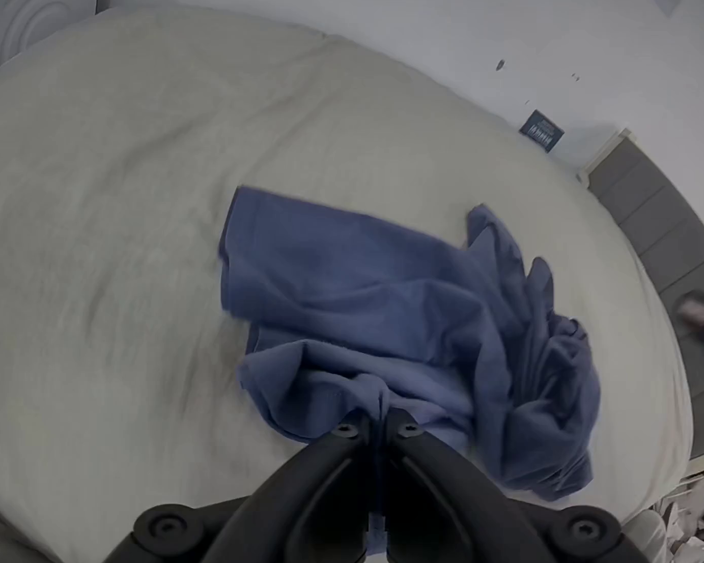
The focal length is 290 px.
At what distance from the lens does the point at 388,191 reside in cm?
31.6

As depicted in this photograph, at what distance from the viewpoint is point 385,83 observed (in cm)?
54.4

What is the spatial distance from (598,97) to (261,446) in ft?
4.64

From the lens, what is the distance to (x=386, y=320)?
8.15 inches

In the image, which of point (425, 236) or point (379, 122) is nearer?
point (425, 236)

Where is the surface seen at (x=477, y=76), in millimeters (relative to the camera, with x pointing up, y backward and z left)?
(735, -795, -428)

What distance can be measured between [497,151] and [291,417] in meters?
0.67

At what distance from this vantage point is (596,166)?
0.85 metres

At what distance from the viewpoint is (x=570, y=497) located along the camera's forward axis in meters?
0.19

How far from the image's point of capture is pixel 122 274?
166mm

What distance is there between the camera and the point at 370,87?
490mm

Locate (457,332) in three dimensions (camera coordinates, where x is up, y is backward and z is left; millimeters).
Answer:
(-40, -211, -81)

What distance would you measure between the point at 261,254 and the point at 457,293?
154 millimetres

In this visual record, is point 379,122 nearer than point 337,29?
Yes

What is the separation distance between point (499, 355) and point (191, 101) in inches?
16.91

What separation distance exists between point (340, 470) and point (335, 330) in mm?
121

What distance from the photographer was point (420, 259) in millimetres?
257

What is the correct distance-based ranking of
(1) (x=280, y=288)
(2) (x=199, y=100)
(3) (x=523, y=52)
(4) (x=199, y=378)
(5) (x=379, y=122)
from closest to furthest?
(4) (x=199, y=378) < (1) (x=280, y=288) < (2) (x=199, y=100) < (5) (x=379, y=122) < (3) (x=523, y=52)

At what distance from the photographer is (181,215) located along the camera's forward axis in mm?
207

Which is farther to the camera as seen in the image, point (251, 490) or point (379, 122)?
point (379, 122)

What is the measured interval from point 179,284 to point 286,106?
28.3cm

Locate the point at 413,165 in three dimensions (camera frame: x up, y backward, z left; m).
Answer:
(0.159, -0.369, -0.081)

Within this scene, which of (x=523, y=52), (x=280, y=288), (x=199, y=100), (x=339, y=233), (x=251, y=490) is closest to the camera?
(x=251, y=490)
